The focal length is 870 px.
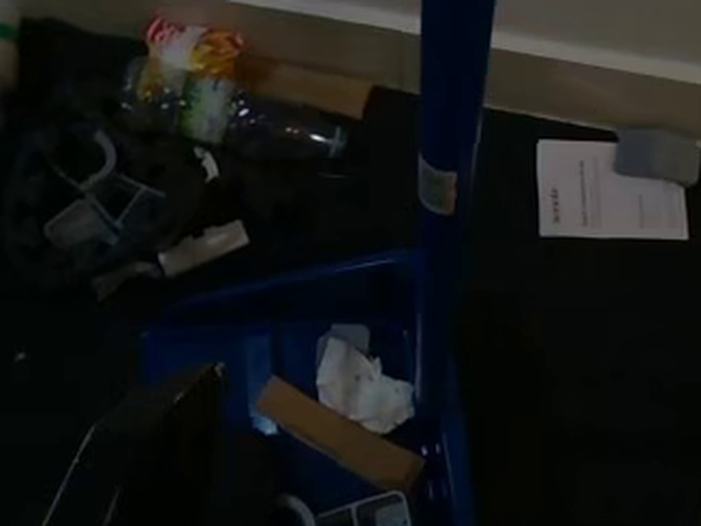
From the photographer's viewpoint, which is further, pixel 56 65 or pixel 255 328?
pixel 56 65

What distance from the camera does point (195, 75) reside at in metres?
0.771

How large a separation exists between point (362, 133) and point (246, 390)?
0.830 feet

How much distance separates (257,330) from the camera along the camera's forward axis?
0.730 meters

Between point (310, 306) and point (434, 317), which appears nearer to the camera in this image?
point (434, 317)

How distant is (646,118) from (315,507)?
43.3 centimetres

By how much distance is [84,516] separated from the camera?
0.076 m

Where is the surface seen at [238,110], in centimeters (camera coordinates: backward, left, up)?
(-76.3, 9.8, 13.3)

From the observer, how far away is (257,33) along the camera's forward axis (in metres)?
0.785

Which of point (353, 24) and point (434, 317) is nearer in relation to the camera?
point (434, 317)

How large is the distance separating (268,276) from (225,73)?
188 mm

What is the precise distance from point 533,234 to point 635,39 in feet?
0.598

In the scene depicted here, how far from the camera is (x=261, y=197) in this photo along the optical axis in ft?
2.485

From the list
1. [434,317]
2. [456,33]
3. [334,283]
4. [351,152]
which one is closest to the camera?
[456,33]

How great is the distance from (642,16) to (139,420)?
649 millimetres

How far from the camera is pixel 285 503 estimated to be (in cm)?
65.3

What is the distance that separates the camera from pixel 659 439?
26.45 inches

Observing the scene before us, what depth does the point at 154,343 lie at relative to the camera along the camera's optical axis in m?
0.740

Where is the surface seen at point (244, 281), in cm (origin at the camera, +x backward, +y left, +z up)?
(-75.3, 9.1, -1.6)

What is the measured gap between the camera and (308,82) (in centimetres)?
80.5

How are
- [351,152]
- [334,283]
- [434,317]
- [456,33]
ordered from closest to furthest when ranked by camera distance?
1. [456,33]
2. [434,317]
3. [334,283]
4. [351,152]

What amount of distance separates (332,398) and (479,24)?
49.7 centimetres

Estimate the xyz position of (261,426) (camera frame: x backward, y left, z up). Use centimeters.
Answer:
(-69.7, 7.0, -13.0)
